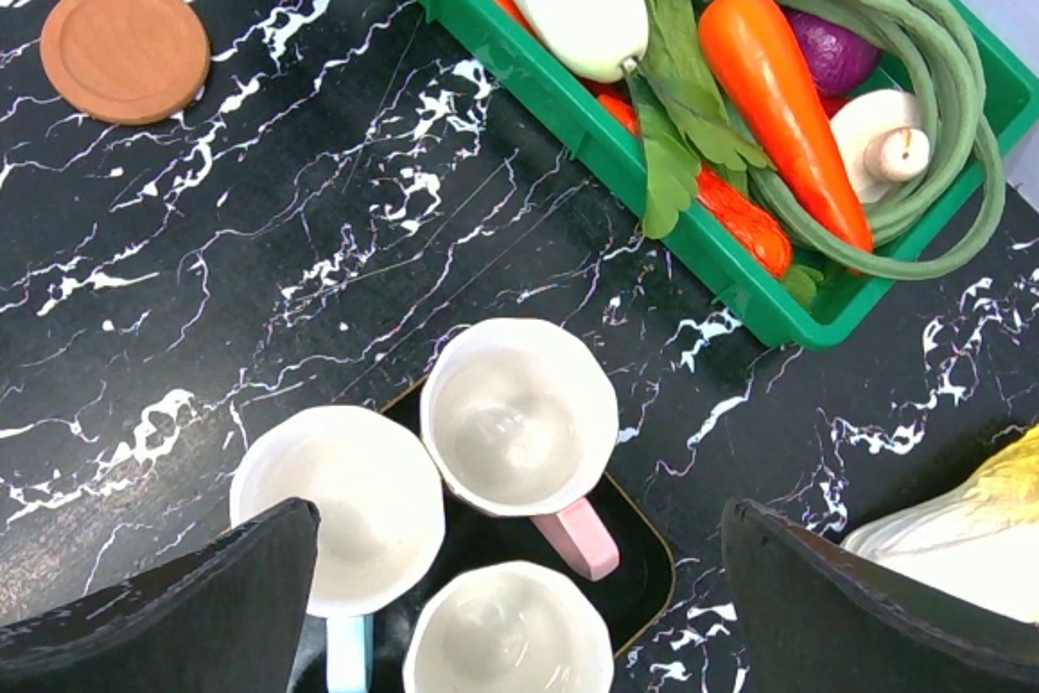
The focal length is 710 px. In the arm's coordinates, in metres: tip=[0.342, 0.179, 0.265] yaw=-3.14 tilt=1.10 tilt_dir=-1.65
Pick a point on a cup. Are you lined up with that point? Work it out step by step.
Cup: at (519, 403)
Going straight down, the gripper lands at: (454, 563)
Gap right in the picture ≈ 0.021 m
Gap up in the picture ≈ 0.066 m
Picture right, in the arm's axes = (cos(yaw), sin(yaw)) = (cos(-3.14), sin(-3.14)) = (-1.000, -0.002)
Picture up, in the arm's axes = (-sin(yaw), cos(yaw)) = (0.002, -1.000)
Move = gap right · picture right + gap up · picture up = 0.021 · (-1.000, -0.002) + 0.066 · (0.002, -1.000) = (-0.021, -0.066) m
New position = tip + move = (0.342, 0.179) + (-0.021, -0.066) = (0.321, 0.113) m
Distance to move = √((-0.021)² + (-0.066)²) = 0.069 m
Lined up (within 0.02 m)? 0.069 ≥ 0.02, so no
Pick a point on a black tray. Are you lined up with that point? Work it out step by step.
Black tray: at (632, 596)
Going straight down, the gripper lands at: (454, 563)
Gap right in the picture ≈ 0.100 m
Gap up in the picture ≈ -0.018 m
Picture right, in the arm's axes = (cos(yaw), sin(yaw)) = (cos(-3.14), sin(-3.14)) = (-1.000, -0.002)
Picture up, in the arm's axes = (-sin(yaw), cos(yaw)) = (0.002, -1.000)
Move = gap right · picture right + gap up · picture up = 0.100 · (-1.000, -0.002) + (-0.018) · (0.002, -1.000) = (-0.100, 0.018) m
New position = tip + move = (0.342, 0.179) + (-0.100, 0.018) = (0.242, 0.197) m
Distance to move = √((-0.100)² + 0.018²) = 0.102 m
Lined up (within 0.02 m)? 0.102 ≥ 0.02, so no
